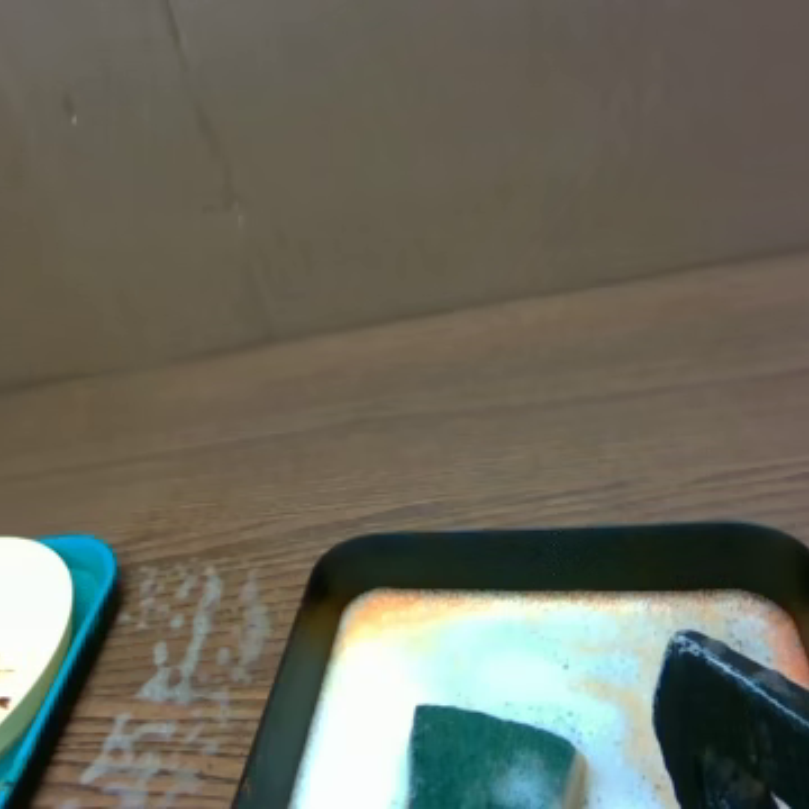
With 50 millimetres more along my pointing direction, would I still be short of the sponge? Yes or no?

yes

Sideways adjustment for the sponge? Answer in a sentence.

The left-right offset of the sponge with respect to the end effector is 59 millimetres to the right.

